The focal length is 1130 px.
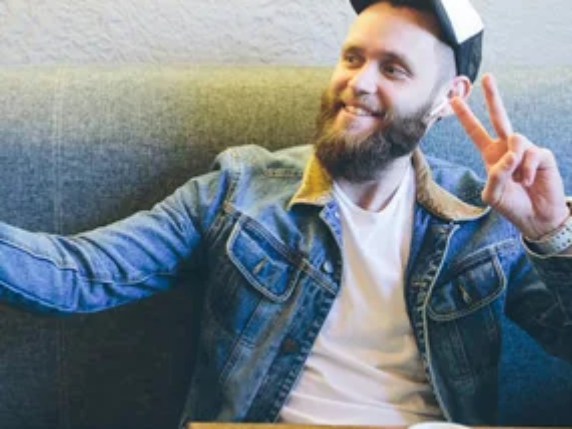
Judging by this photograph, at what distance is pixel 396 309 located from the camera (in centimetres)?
154

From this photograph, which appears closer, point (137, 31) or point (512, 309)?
point (512, 309)

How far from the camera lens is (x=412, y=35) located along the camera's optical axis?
1.57m

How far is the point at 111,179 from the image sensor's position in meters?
1.70

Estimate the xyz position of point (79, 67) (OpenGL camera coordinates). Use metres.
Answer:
(-0.33, 0.24, -1.80)

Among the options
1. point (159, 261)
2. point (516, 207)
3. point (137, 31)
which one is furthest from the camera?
point (137, 31)

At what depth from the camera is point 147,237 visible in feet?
5.07

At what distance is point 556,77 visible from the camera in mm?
1779

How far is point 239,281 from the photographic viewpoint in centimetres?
154

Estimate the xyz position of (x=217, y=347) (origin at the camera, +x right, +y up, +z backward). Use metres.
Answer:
(-0.09, -0.18, -1.55)

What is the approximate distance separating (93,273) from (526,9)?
0.91 m

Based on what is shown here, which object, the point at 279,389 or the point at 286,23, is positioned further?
the point at 286,23

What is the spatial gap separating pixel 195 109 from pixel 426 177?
0.37m

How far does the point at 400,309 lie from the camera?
5.05 ft

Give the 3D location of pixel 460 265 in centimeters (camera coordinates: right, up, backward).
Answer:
(23, -7, -152)

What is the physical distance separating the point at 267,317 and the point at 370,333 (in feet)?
0.46

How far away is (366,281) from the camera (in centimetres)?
154

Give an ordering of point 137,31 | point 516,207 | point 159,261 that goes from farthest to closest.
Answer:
point 137,31, point 159,261, point 516,207

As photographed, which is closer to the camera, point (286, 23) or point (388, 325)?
point (388, 325)

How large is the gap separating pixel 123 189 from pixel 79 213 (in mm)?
76

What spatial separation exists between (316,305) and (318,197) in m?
0.15

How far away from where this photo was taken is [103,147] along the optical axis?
170 centimetres

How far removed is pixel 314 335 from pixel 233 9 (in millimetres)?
659
